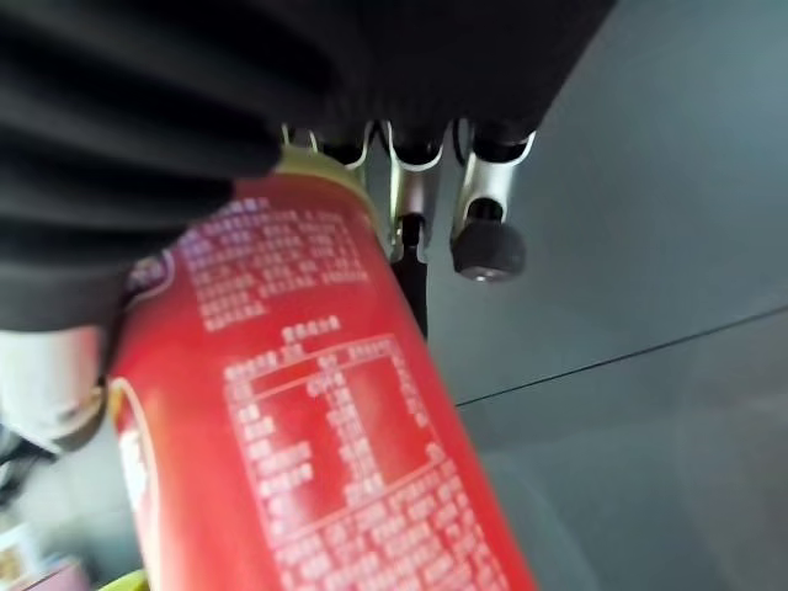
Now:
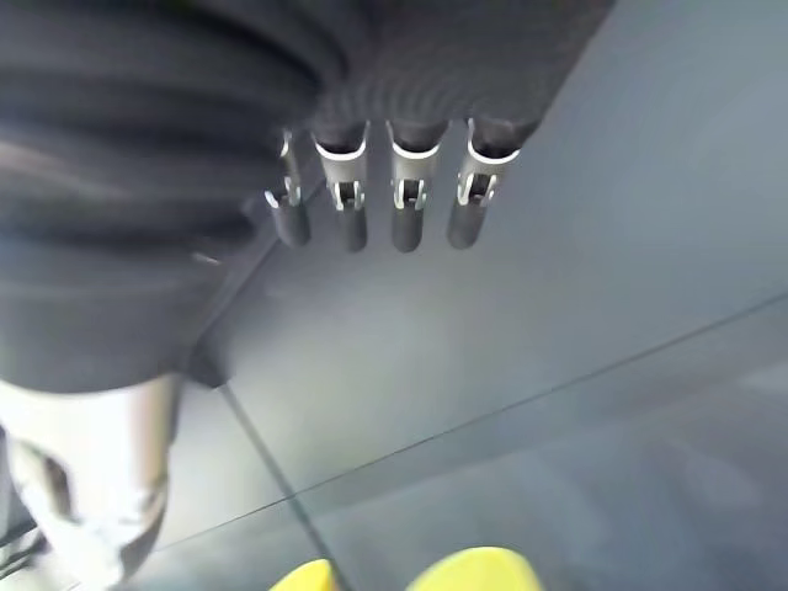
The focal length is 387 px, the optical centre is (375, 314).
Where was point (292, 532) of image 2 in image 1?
hidden
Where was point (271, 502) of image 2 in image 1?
hidden
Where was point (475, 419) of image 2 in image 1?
[518, 377]
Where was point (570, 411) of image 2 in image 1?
[659, 379]
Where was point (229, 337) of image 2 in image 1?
hidden
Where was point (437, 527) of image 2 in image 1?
hidden
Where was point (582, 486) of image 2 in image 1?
[654, 481]
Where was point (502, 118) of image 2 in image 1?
on the gripper
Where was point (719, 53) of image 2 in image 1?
out of view
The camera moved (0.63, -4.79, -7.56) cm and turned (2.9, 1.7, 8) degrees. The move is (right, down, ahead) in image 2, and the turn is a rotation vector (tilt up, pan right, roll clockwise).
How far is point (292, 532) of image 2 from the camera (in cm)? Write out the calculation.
Match in image 1: hidden, so can't triangulate
Depth ≈ 48.2 cm
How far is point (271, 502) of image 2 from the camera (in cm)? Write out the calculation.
Match in image 1: hidden, so can't triangulate
Depth ≈ 49.7 cm
